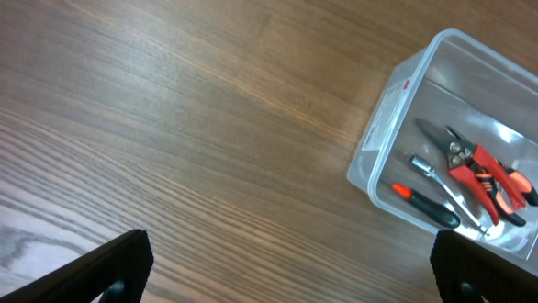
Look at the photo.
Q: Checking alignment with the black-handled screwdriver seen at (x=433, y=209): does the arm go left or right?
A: right
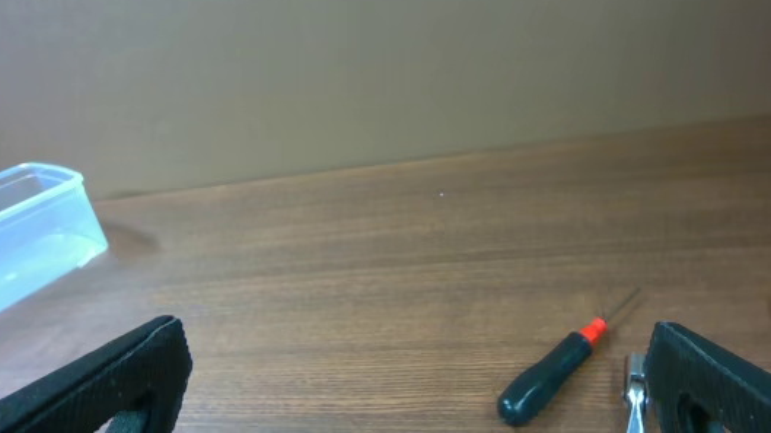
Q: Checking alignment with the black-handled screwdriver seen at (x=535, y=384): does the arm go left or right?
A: right
